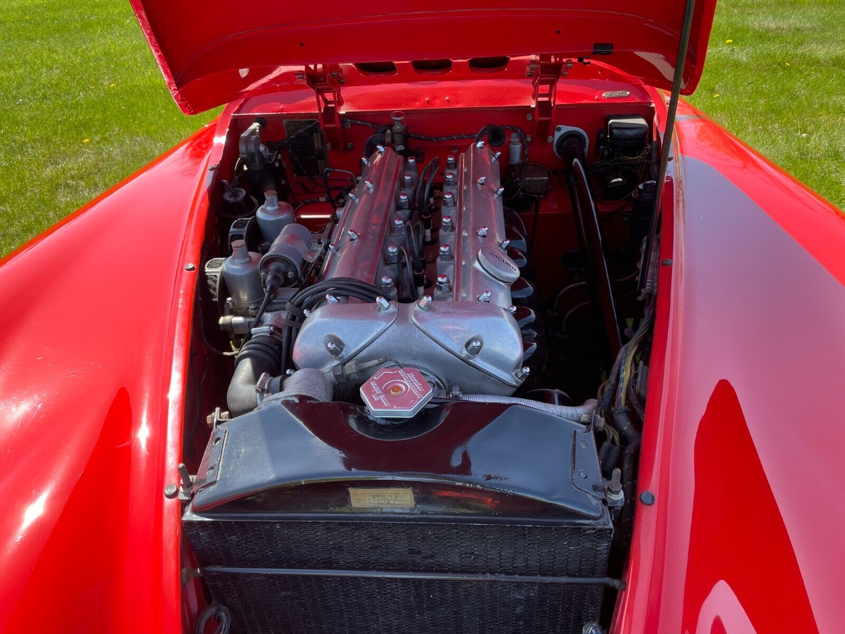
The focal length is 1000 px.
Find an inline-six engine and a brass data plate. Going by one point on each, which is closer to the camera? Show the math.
Inline-six engine: at (454, 266), depth ≈ 160.3 cm
Brass data plate: at (381, 498), depth ≈ 119.5 cm
Depths: 119.5 < 160.3
Answer: brass data plate
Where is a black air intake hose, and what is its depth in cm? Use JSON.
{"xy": [251, 372], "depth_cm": 143.3}
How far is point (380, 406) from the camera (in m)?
1.23
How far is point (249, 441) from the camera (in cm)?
125.1
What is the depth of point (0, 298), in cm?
162.1
